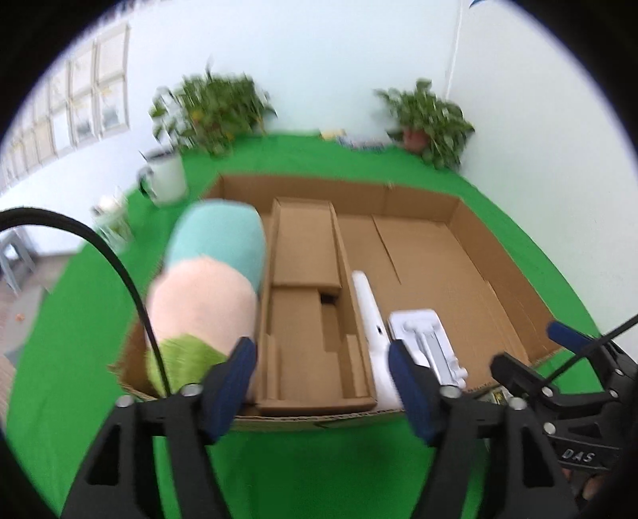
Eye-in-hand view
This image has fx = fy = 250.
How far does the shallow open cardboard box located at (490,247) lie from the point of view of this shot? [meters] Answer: Approx. 0.337 meters
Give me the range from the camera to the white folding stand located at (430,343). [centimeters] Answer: Approx. 23.2 centimeters
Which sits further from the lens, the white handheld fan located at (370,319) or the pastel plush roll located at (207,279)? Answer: The white handheld fan
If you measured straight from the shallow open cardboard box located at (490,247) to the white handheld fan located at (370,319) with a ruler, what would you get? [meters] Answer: Approx. 0.275 meters
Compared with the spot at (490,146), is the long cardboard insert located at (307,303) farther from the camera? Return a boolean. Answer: False
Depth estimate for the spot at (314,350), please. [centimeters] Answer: Approx. 20.1 centimeters
